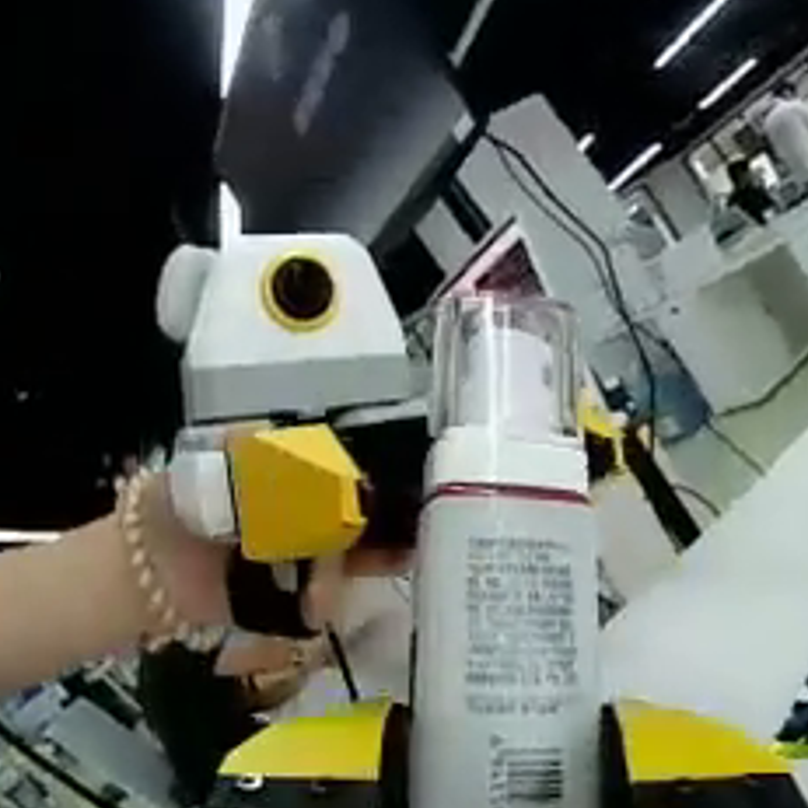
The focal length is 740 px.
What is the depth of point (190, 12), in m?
2.453
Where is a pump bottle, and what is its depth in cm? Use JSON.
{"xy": [508, 732], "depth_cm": 9.8}
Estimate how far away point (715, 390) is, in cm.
386.7
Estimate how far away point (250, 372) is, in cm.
23.1
